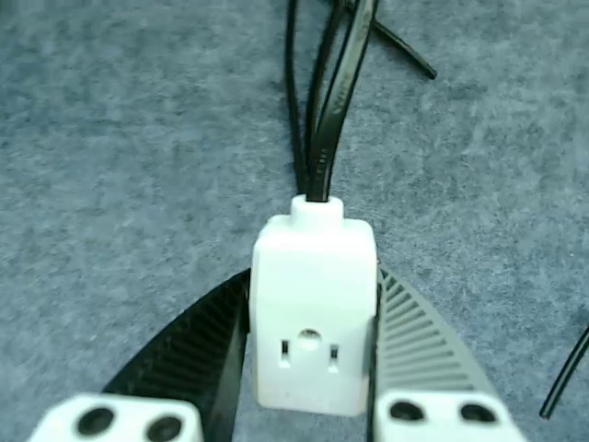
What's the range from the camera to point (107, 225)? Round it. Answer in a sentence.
The estimated depth of point (107, 225) from the camera is 0.19 m.

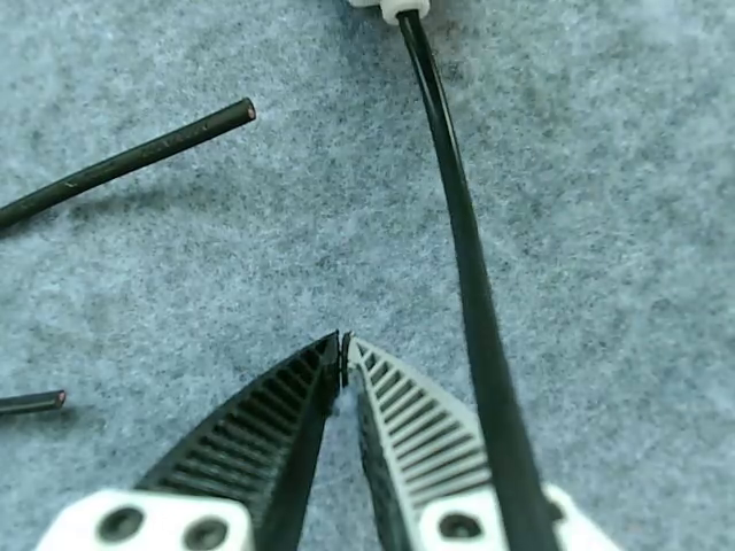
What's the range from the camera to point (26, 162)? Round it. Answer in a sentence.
The estimated depth of point (26, 162) from the camera is 0.15 m.

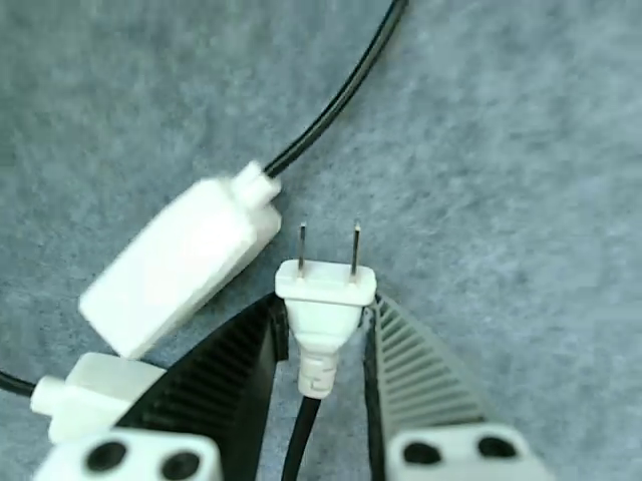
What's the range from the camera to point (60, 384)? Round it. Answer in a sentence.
The estimated depth of point (60, 384) from the camera is 0.14 m.

